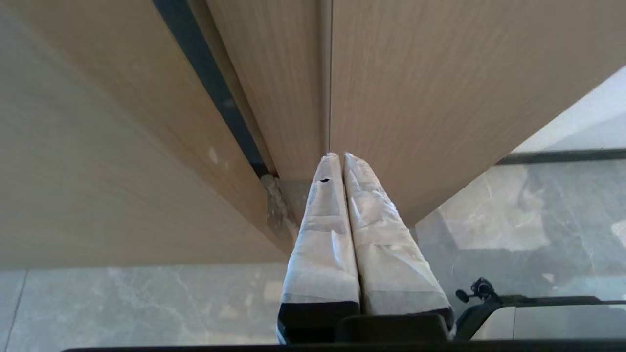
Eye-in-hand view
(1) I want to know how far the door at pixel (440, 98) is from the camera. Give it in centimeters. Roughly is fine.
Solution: approximately 22 cm
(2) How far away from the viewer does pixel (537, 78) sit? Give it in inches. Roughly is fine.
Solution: approximately 8 in
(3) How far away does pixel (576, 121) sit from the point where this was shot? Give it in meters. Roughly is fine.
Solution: approximately 0.60 m
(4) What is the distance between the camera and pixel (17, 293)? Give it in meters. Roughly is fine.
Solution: approximately 0.70 m
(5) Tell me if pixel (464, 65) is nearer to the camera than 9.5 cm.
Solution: no
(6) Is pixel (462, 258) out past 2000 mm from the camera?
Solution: no
